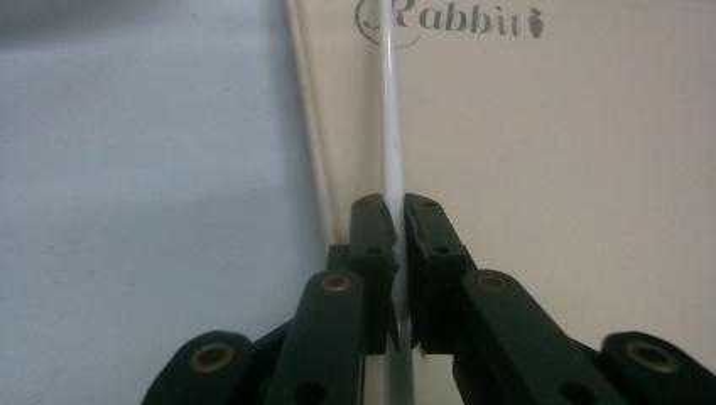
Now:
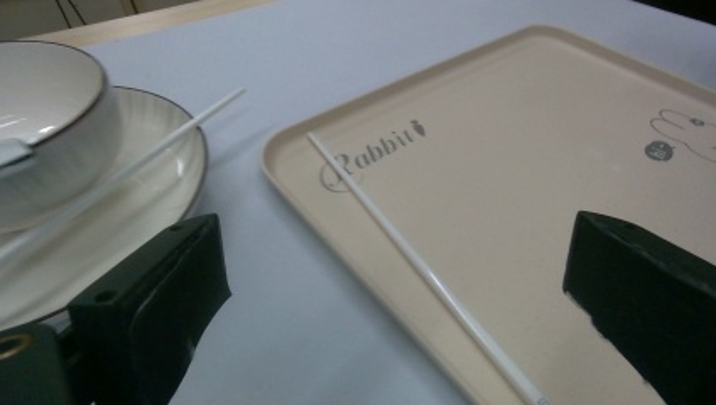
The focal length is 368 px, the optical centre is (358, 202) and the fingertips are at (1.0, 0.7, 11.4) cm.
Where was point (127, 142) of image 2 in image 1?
out of view
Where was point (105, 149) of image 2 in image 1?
out of view
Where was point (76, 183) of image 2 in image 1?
out of view
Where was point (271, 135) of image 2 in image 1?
out of view
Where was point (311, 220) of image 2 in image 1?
[302, 51]
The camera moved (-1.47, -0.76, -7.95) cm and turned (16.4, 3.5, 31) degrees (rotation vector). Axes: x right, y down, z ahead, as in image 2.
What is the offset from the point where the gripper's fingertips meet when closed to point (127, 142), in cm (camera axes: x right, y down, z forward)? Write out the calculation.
Same point in image 1: out of view, so can't triangulate
Depth by eye ≈ 23.9 cm
Right of the camera = (x - centre x) * depth / focal length = (127 - 358) * 23.9 / 368 = -15.0 cm
Down from the camera = (y - centre y) * depth / focal length = (142 - 202) * 23.9 / 368 = -3.9 cm
Offset = (right, down, depth) - fingertips = (-15.0, -3.9, 23.9) - (1.0, 0.7, 11.4) = (-16.0, -4.6, 12.5) cm
Between the fingers? no
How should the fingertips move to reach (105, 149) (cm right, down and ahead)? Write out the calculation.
Same point in image 1: out of view, so can't triangulate
Depth by eye ≈ 18.4 cm
Right of the camera ≈ -12.8 cm
Down from the camera ≈ -2.7 cm
Offset = (right, down, depth) - fingertips = (-12.8, -2.7, 18.4) - (1.0, 0.7, 11.4) = (-13.8, -3.4, 7.0) cm
Between the fingers? no
